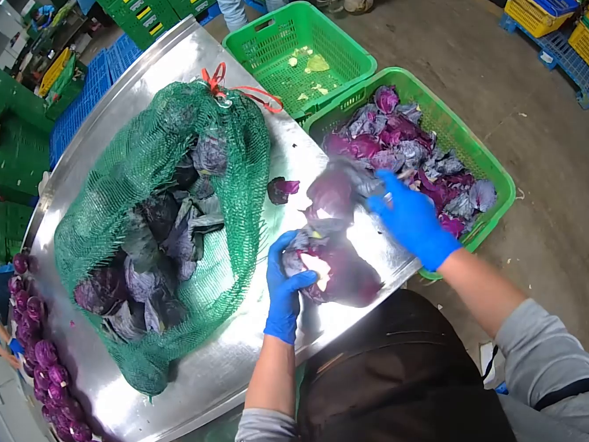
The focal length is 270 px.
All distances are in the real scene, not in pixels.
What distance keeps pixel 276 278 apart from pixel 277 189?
214 mm

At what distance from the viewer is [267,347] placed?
1.303 ft

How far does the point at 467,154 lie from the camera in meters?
0.780

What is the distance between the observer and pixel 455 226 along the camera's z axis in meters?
0.756

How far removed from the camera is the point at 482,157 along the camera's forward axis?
0.707m

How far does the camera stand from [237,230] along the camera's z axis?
47.9 centimetres

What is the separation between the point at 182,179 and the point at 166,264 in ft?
0.644

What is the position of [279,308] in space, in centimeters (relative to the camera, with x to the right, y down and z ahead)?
(-2.8, 13.9, 42.1)

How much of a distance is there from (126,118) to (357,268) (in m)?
0.868

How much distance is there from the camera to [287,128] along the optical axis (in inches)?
23.79

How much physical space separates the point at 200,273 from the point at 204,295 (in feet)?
0.181

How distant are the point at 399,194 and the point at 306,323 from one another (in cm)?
32.5

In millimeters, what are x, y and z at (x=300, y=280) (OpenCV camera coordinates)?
(7, 88, 400)

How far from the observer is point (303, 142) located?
1.926 ft

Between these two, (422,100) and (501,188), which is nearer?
(501,188)

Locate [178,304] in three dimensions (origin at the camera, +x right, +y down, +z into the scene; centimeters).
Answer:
(-25.3, 17.5, 52.5)

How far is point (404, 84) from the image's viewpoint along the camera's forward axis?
0.825 metres

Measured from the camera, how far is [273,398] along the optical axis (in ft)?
1.125

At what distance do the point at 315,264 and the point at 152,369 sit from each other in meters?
0.466
